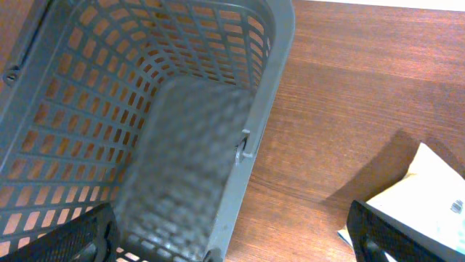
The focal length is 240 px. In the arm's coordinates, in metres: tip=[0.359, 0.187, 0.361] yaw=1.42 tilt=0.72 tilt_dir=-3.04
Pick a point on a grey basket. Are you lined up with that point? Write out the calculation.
Grey basket: at (141, 77)
Going straight down, the gripper lands at: (273, 194)
Gap right in the picture ≈ -0.244 m
Gap up in the picture ≈ 0.218 m
Picture right, in the arm's axes = (cos(yaw), sin(yaw)) = (cos(1.42), sin(1.42)) = (0.150, 0.989)
Picture up, in the arm's axes = (-sin(yaw), cos(yaw)) = (-0.989, 0.150)
Move = gap right * picture right + gap up * picture up = -0.244 * (0.150, 0.989) + 0.218 * (-0.989, 0.150) = (-0.252, -0.209) m
Goal = tip + move = (0.359, 0.187) + (-0.252, -0.209) = (0.107, -0.022) m
Length of the move = sqrt((-0.252)^2 + (-0.209)^2) = 0.327 m
Lined up (within 0.02 m)? 0.327 >= 0.02, so no
